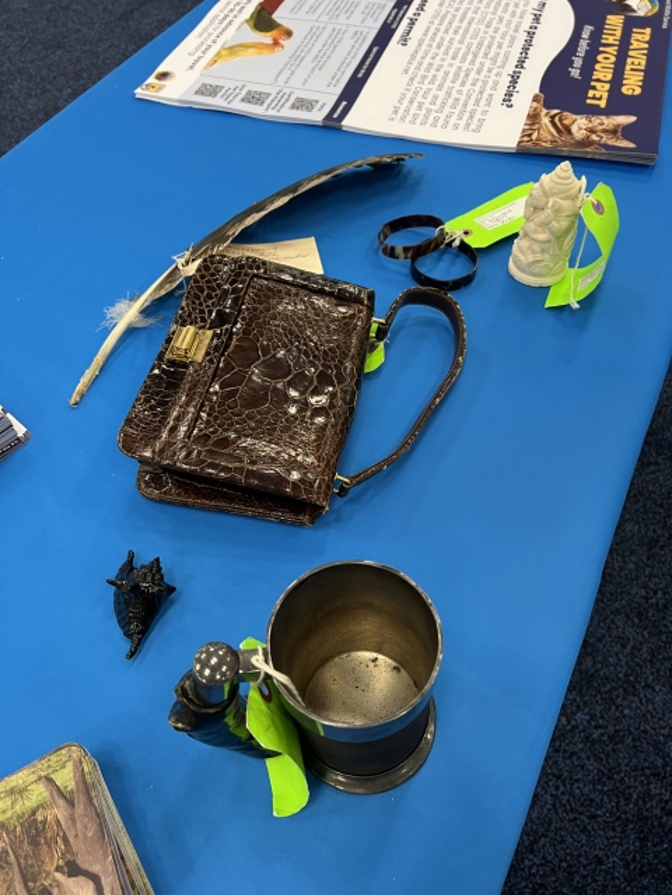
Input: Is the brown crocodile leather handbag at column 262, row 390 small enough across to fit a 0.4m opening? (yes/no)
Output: yes
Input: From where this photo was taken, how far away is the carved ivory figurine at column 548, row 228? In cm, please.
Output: 76.8cm
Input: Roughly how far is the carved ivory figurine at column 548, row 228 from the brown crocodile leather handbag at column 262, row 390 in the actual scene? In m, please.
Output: 0.256m
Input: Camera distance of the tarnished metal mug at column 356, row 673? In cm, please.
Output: 64.4cm
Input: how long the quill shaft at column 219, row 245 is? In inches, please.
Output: 13.8in
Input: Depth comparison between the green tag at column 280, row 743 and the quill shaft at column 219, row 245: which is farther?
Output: the quill shaft
